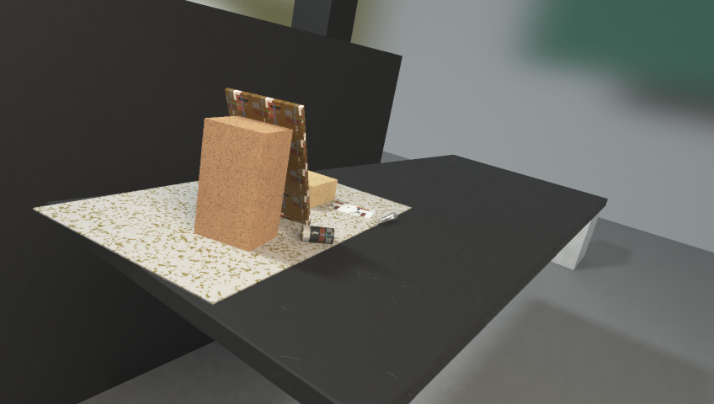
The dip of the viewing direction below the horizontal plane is 16 deg.
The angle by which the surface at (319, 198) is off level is 90 deg.
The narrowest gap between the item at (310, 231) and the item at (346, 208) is 6.3 in.
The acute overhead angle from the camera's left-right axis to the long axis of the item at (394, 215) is 57 deg.
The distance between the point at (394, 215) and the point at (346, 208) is 3.9 in.
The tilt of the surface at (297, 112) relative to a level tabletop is 65 deg.
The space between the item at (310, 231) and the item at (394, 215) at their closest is 5.9 in.
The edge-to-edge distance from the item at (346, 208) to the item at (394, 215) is 1.0 in.
